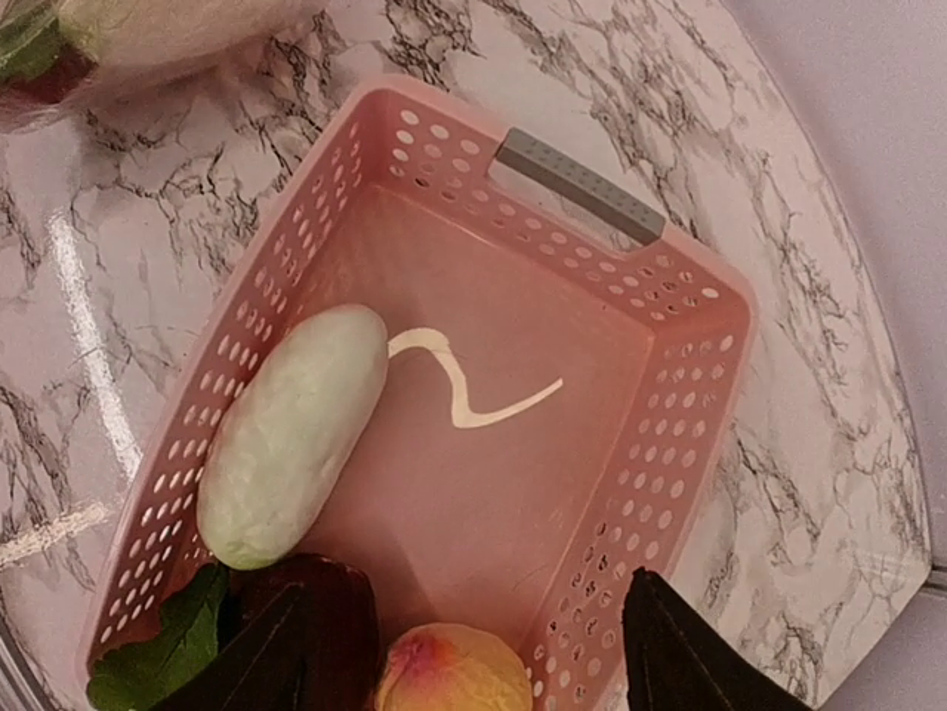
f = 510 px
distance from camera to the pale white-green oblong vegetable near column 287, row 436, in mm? From where the picture was taken, the pale white-green oblong vegetable near column 287, row 436 is about 197 mm away.
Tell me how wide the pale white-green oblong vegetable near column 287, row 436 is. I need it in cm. Edge to edge, the pale white-green oblong vegetable near column 287, row 436 spans 5.4 cm.
